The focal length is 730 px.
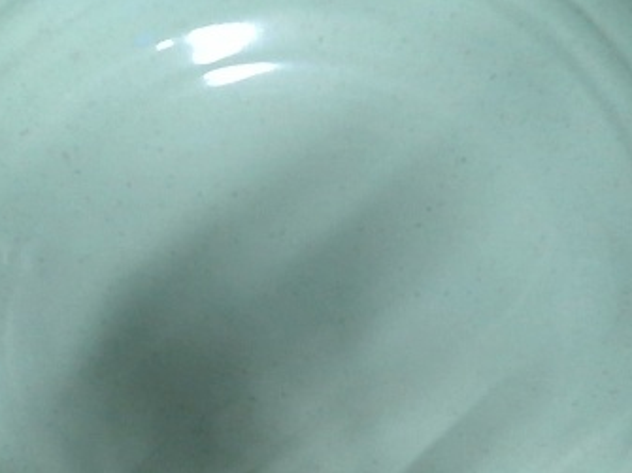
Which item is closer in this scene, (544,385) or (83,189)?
(83,189)

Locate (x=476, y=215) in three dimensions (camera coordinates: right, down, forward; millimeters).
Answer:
(32, -4, 148)

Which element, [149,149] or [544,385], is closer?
[149,149]

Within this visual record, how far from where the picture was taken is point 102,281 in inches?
5.54

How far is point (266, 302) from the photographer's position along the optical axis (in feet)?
0.48

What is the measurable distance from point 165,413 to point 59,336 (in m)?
0.03

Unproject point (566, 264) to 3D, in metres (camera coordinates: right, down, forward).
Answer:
(0.052, 0.006, 0.152)

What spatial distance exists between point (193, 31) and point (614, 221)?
0.296 ft

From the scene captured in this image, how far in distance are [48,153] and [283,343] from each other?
0.192 feet

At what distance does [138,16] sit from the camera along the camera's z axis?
0.13m

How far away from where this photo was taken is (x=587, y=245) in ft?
0.50

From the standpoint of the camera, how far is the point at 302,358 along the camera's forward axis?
0.15m

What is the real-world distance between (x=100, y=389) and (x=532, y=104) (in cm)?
10.2

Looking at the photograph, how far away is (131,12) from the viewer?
129mm

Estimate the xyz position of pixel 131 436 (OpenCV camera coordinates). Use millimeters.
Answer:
(-39, 42, 148)

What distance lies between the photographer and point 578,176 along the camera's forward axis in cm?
14.7

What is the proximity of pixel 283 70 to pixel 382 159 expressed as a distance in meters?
0.03

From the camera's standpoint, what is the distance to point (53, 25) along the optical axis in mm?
127

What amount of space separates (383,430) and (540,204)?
5.7 centimetres

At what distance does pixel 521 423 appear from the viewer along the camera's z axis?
159 mm
